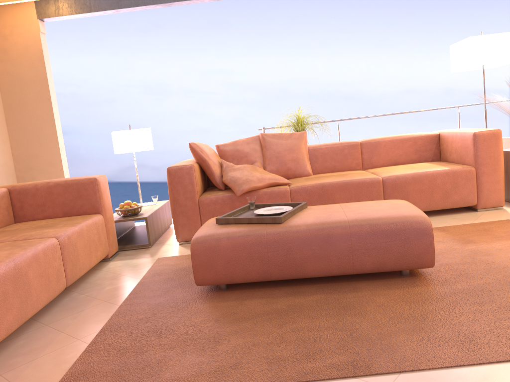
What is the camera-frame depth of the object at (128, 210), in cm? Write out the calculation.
Edges: (114, 210), (142, 207)
Physical size across the line of sight: about 24.1 cm
Size in pixels = sqrt((142 - 114)^2 + (210 - 207)^2) = 28 px
Focal length: about 440 px
Distance = focal length * physical size / size in pixels = 440 * 24.1 / 28 = 378.7 cm
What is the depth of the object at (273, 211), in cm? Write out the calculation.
Edges: (253, 211), (292, 209)
Physical size across the line of sight: about 23.5 cm
Size in pixels = sqrt((292 - 253)^2 + (211 - 209)^2) = 39 px
Distance = focal length * physical size / size in pixels = 440 * 23.5 / 39 = 265.1 cm
